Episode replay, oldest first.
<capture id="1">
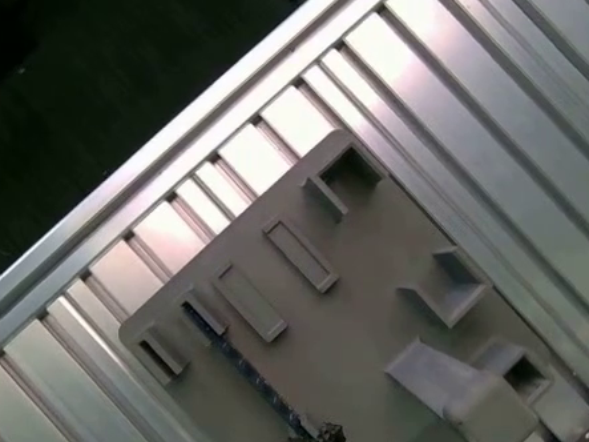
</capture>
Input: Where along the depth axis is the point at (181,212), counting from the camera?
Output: 36.7 cm
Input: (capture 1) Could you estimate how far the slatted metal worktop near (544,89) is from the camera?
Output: 38.1 cm
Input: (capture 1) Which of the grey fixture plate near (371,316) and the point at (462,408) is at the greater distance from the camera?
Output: the grey fixture plate near (371,316)
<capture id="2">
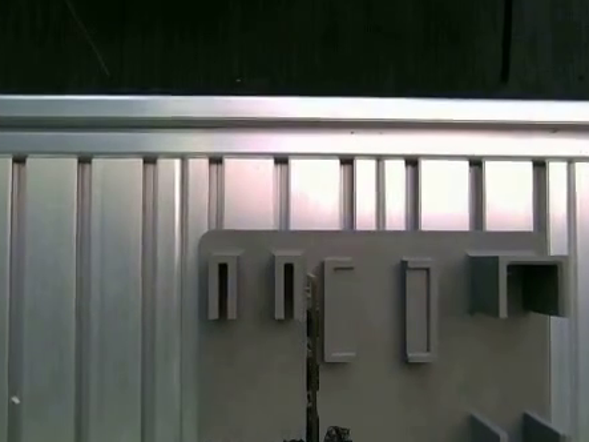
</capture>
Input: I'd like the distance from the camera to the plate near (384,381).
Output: 30.6 cm
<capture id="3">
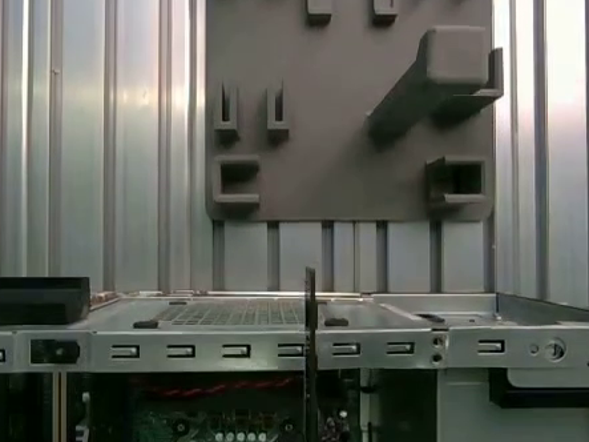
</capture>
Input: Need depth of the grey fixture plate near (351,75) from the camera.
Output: 38.3 cm
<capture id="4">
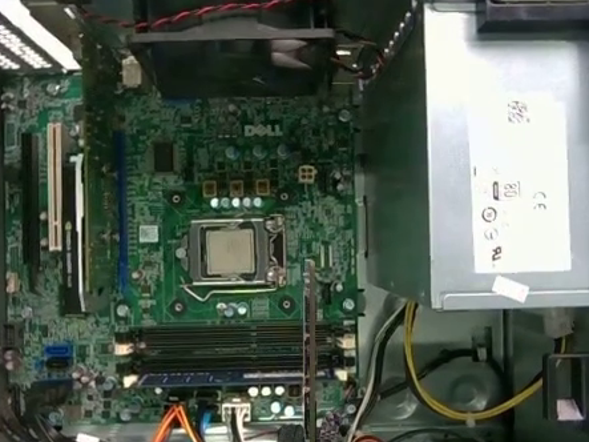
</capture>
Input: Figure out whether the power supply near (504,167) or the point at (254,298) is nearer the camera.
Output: the power supply near (504,167)
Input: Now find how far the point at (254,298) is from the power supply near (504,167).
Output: 19.4 cm
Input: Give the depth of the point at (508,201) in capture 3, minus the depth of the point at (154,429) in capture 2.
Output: 8.6 cm
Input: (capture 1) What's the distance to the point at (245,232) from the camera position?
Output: 35.5 cm
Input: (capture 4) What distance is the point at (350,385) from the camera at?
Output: 35.8 cm
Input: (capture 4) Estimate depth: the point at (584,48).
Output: 23.7 cm
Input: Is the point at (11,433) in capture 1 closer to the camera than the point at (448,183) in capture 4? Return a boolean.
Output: false
